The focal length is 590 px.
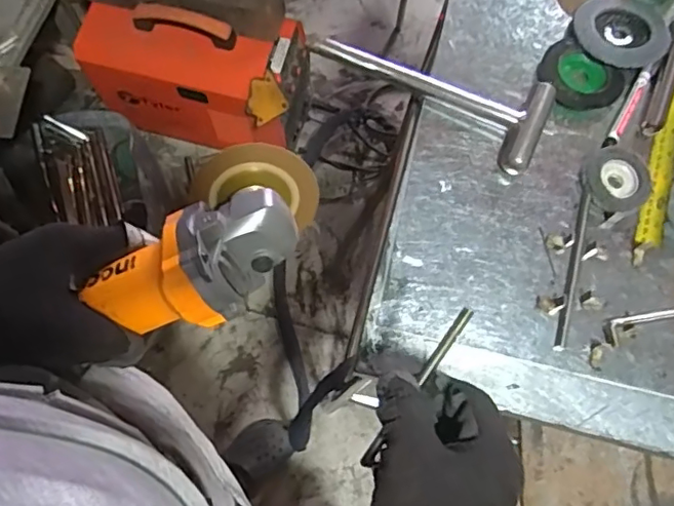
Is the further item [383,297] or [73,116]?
[73,116]

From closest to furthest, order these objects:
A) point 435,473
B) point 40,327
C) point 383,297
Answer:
point 435,473, point 40,327, point 383,297

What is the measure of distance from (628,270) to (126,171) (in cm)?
111.3

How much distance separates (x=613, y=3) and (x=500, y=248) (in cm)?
30.5

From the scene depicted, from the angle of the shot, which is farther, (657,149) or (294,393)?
(294,393)

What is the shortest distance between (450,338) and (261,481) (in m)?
1.026

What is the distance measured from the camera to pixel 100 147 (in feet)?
4.434

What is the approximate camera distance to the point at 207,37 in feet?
3.951

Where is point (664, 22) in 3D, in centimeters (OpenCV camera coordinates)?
(34.4, -24.3, 62.5)

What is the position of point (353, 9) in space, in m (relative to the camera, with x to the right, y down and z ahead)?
(0.047, -0.711, 1.720)

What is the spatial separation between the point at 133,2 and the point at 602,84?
3.150ft

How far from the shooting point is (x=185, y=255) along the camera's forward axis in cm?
37.8

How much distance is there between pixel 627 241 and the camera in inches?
21.76

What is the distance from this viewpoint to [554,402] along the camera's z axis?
510 millimetres

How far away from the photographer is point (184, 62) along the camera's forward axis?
1228 millimetres

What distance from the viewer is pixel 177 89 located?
1260 mm

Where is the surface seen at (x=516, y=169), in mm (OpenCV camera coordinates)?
(169, -78, 556)

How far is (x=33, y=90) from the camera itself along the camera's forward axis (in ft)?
4.506

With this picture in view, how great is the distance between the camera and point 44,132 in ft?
4.390

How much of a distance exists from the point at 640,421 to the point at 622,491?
468 mm

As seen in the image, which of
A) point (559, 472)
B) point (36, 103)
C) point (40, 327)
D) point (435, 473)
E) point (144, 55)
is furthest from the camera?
point (36, 103)

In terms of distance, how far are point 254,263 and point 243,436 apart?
3.345 ft

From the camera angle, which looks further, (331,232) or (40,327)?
(331,232)
